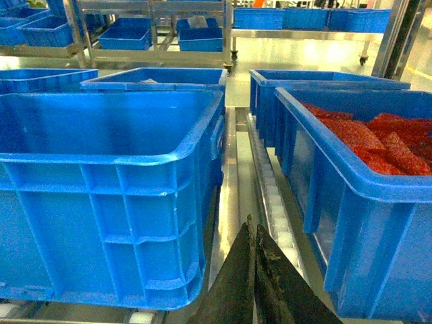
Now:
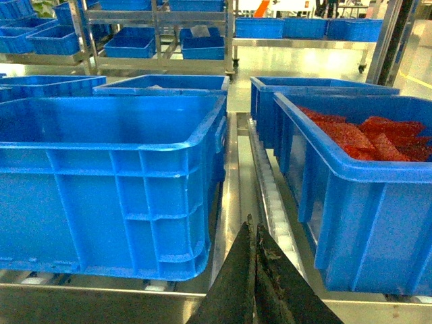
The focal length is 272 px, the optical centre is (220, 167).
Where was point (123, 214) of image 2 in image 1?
[101, 236]
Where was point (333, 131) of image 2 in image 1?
[340, 130]
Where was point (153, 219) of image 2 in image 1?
[136, 242]
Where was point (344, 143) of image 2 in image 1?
[353, 144]
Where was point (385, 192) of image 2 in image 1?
[414, 213]
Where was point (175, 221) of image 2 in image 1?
[163, 244]
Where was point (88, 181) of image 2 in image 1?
[57, 199]
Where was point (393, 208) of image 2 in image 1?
[421, 230]
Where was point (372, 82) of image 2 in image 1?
[379, 75]
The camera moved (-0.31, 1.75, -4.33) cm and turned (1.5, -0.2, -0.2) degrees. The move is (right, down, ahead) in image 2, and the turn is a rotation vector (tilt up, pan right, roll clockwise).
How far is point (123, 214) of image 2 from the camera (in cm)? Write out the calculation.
Same point in image 1: (101, 236)
Lens distortion: small
Without the rotation = (101, 236) rotated by (-1.5, 0.2, 0.2) degrees = (101, 243)
Parallax in y = 243 - 214 = 29 px
Pixels from centre = 243 - 167 = 76 px
Depth = (focal length * move down - pixels from centre * move ahead) / parallax = (272 * 1.75 - 76 * (-4.33)) / 29 = (476 - (-329.08)) / 29 = 805.08 / 29 = 27.8 cm
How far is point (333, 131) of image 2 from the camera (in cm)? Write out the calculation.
Same point in image 1: (340, 130)
Lens distortion: small
Without the rotation = (340, 130) rotated by (-1.5, 0.2, 0.2) degrees = (341, 138)
Parallax in x = 341 - 333 = 8 px, too small to triangulate
Estimated depth ~ 57.3 cm
